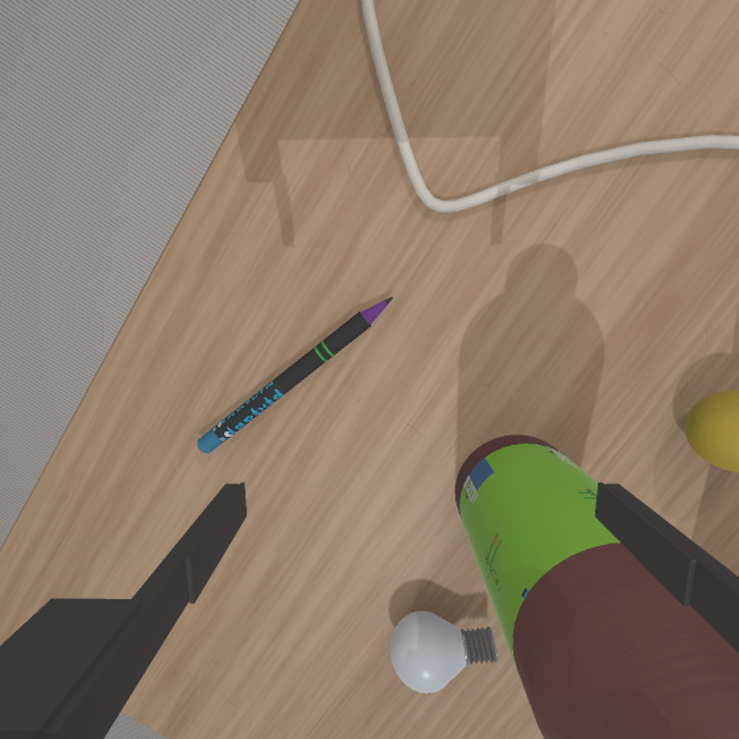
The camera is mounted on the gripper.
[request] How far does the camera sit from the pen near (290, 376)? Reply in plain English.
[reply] 20.7 cm or so.
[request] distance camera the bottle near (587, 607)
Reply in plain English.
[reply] Depth: 10.2 cm.
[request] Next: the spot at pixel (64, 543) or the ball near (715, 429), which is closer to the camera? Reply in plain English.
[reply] The ball near (715, 429) is the nearer one.
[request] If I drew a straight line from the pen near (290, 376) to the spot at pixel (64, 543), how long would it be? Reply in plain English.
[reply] That's roughly 17.8 cm.
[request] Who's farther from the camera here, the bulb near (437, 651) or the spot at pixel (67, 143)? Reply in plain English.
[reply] I'd go with the spot at pixel (67, 143).
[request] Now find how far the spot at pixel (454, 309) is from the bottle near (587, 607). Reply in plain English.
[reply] They're about 14.2 cm apart.
